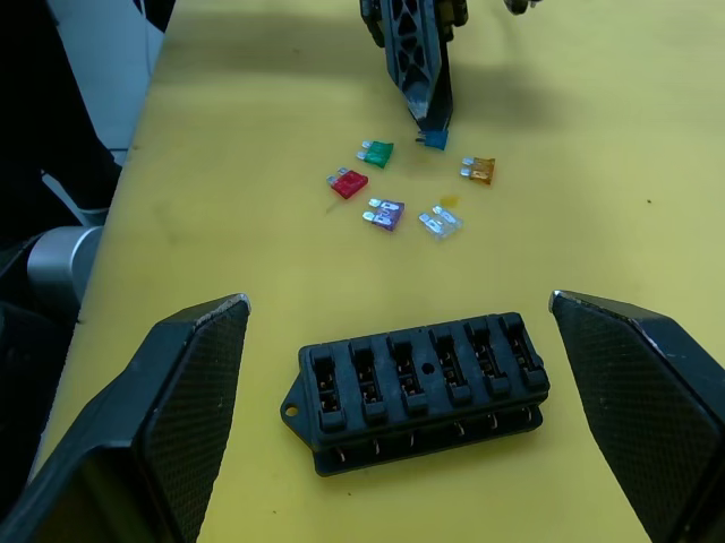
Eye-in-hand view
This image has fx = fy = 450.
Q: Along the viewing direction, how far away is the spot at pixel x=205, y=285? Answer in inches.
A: Close to 8.4 in.
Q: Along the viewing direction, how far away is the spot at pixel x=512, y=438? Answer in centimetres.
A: I'd say 18.4 cm.
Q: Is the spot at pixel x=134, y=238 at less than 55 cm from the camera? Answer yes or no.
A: Yes
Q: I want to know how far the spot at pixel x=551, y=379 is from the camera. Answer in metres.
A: 0.199 m or so.
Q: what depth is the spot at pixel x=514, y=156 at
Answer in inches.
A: It's 10.7 in away.
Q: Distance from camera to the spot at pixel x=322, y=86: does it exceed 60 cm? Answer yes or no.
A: No
